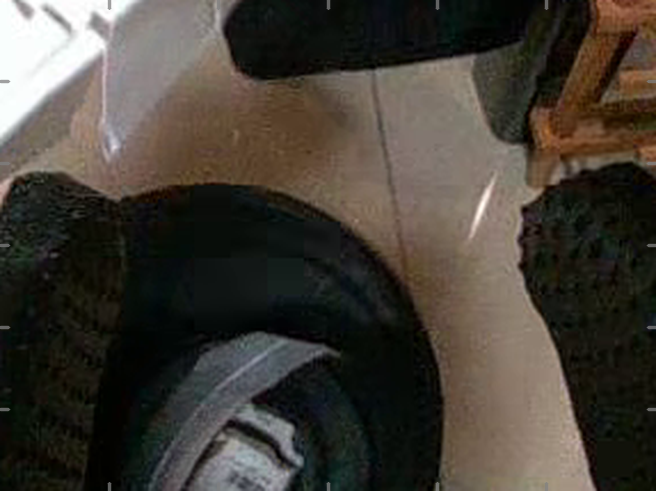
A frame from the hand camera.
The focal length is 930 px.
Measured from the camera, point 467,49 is 82 centimetres away.
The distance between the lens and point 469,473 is 71 centimetres.
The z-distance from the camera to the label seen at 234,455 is 64 centimetres.
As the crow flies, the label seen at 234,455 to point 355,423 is 9 centimetres.
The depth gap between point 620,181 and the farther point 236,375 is 56 centimetres.
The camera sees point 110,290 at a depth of 9 centimetres.
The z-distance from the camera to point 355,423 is 63 centimetres.
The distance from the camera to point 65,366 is 8 centimetres.
